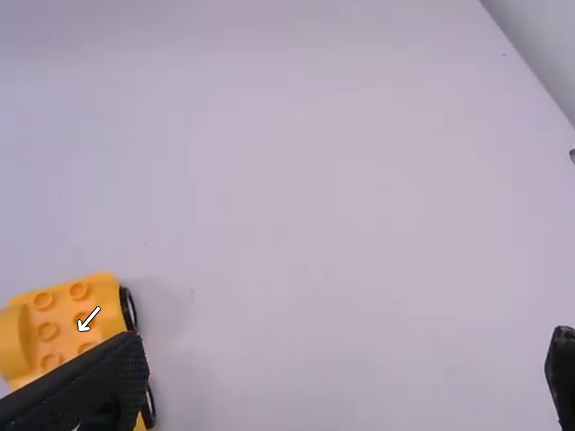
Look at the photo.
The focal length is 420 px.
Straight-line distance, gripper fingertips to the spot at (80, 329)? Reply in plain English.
It's 175 millimeters.

